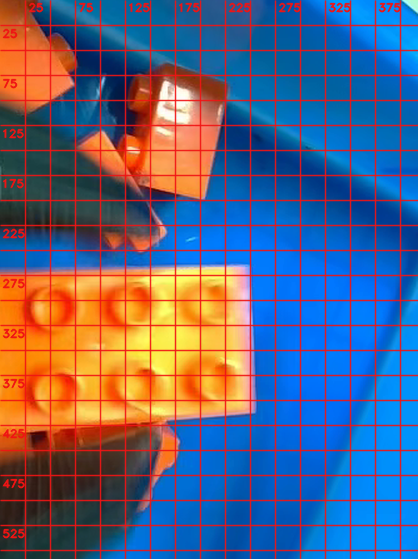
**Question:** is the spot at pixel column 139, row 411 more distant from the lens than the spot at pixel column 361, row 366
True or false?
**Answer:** False.

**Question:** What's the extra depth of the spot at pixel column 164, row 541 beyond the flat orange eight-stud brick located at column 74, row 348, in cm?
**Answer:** 7.9 cm farther.

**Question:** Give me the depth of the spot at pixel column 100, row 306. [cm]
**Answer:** About 9.5 cm from the camera.

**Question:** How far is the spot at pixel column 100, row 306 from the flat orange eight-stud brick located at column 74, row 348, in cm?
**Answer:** approx 1.0 cm

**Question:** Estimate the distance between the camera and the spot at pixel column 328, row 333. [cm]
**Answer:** It's about 18.6 cm away.

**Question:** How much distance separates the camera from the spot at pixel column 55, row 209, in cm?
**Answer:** Around 6.8 cm.

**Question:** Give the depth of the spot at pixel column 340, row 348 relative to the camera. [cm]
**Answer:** I'd estimate 19.1 cm.

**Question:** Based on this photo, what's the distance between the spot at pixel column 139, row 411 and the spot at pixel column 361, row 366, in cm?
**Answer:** That's roughly 12.5 cm.

